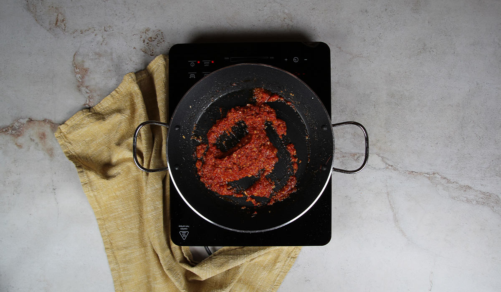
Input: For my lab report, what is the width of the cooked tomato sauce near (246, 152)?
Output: approximately 0.174 metres
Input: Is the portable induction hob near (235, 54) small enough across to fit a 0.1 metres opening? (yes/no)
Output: no
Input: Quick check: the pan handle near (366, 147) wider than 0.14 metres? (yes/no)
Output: no
